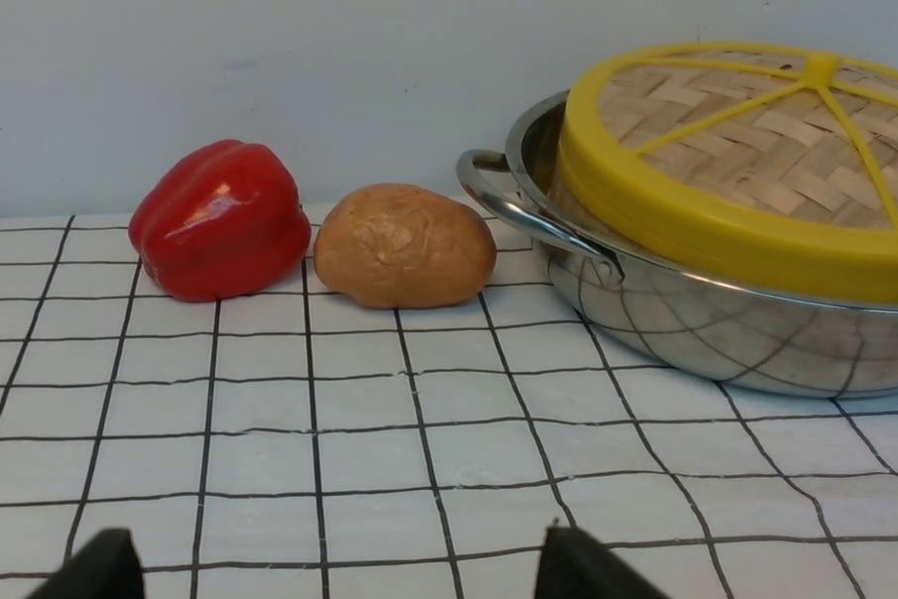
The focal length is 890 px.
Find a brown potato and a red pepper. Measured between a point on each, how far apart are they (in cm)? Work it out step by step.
Brown potato: pixel (404, 246), depth ~ 43.3 cm
Red pepper: pixel (220, 219), depth ~ 45.0 cm
Gap in the image plane ~ 9.3 cm
Depth gap = 45.0 - 43.3 = 1.7 cm
Distance = sqrt(gap in the image plane**2 + depth gap**2) = sqrt(9.3**2 + 1.7**2) = 9.5 cm
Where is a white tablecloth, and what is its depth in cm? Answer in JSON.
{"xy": [317, 457], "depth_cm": 37.8}
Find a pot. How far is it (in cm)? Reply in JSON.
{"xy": [673, 306], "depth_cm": 39.9}
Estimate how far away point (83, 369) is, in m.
0.430
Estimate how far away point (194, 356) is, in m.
0.439
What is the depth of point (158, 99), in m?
0.528
